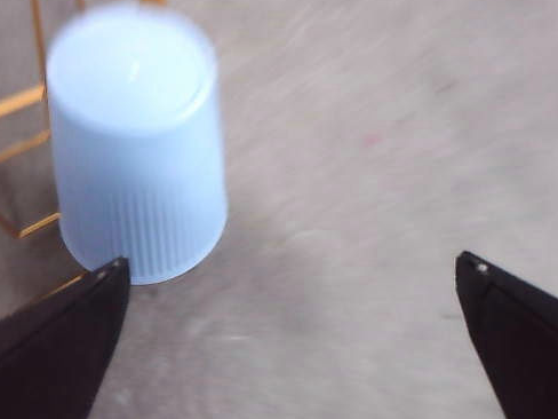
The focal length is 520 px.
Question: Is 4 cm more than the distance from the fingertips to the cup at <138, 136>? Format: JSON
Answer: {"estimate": false}

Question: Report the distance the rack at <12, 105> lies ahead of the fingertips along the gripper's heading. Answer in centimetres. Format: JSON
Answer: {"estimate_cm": 21.1}

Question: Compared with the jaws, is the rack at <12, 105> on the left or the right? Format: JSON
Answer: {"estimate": "left"}

